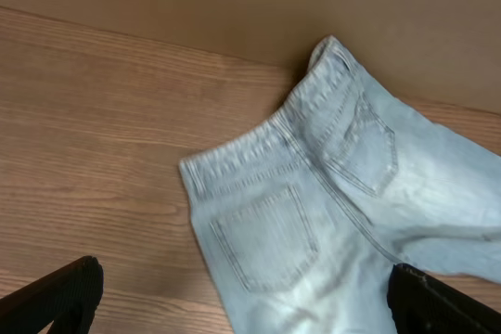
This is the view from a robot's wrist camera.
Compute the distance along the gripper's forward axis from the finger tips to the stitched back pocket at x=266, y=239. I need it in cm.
27.8 cm
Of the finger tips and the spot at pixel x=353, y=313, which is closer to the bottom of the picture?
the spot at pixel x=353, y=313
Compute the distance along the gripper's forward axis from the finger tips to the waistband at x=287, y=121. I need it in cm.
39.4 cm
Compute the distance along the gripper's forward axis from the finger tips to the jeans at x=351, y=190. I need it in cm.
33.7 cm
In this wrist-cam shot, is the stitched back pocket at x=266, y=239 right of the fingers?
yes
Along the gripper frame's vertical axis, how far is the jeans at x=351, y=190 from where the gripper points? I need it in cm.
down 16.7 cm
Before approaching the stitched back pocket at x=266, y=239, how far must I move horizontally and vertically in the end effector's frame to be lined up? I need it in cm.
right 2.7 cm, then down 21.5 cm
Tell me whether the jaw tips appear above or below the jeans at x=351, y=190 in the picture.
below
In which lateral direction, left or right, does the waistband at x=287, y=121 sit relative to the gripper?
right
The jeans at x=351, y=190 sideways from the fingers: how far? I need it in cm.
right 16.1 cm
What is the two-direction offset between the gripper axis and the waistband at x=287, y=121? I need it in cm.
right 6.2 cm, then down 7.3 cm
